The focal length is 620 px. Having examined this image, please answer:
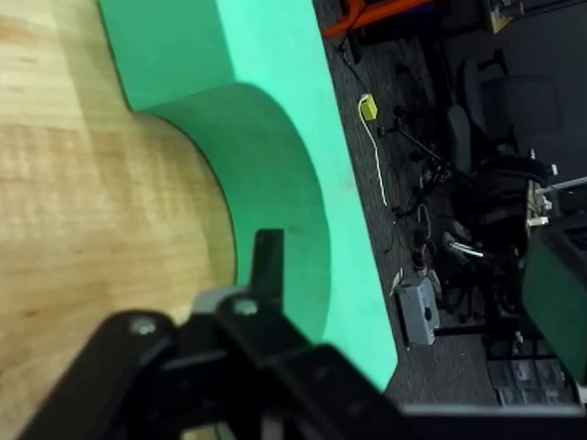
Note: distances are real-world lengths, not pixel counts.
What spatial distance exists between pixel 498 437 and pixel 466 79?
4.84 metres

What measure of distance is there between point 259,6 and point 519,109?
4.81 meters

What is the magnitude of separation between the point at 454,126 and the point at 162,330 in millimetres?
4141

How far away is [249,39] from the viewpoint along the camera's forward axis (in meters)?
0.17

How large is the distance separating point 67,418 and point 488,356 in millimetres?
4939

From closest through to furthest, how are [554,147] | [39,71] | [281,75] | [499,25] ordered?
[39,71] < [281,75] < [499,25] < [554,147]

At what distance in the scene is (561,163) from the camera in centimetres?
460.8

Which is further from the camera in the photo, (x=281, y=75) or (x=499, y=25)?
(x=499, y=25)

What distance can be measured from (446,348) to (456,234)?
1.17 metres

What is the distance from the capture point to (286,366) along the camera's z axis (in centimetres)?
9.5

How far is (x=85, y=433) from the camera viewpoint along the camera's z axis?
8.7cm

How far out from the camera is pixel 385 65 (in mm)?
4283

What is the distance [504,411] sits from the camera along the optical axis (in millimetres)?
97

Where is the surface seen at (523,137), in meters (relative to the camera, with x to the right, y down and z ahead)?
(1.742, -0.626, 4.652)

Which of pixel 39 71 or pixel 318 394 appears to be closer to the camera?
pixel 318 394

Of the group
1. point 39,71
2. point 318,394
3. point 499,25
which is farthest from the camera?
point 499,25

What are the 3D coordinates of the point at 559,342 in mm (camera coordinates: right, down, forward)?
(64, 30, 151)

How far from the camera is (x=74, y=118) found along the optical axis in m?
0.16

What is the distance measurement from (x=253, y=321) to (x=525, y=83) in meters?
4.87

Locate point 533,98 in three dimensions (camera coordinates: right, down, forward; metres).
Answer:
(1.786, -0.910, 4.557)

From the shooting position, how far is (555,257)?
0.495 ft

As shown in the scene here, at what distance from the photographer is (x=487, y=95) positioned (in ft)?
15.35

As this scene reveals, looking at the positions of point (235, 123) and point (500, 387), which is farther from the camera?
point (500, 387)
